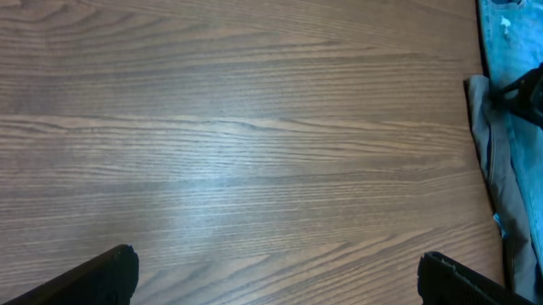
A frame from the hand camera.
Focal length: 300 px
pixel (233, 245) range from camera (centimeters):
33.2
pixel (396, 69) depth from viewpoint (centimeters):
46.3
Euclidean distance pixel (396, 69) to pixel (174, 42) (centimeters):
33.0
